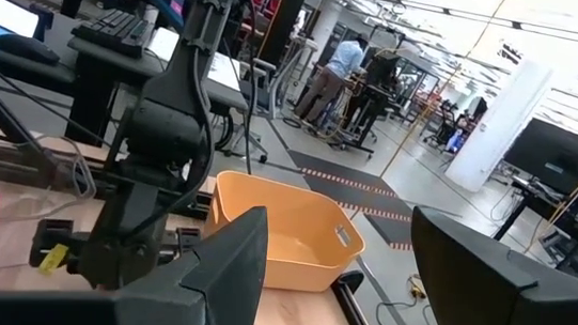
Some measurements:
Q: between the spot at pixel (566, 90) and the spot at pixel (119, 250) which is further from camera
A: spot at pixel (566, 90)
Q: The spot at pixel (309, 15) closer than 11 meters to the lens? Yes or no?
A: yes
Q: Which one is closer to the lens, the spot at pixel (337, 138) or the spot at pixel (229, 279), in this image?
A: spot at pixel (229, 279)
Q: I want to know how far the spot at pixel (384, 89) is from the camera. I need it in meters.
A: 4.98
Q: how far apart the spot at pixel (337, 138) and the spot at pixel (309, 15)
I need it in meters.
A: 2.05
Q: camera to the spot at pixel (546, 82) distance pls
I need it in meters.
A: 4.33
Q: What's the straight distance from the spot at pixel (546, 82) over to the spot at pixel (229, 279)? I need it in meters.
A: 5.54
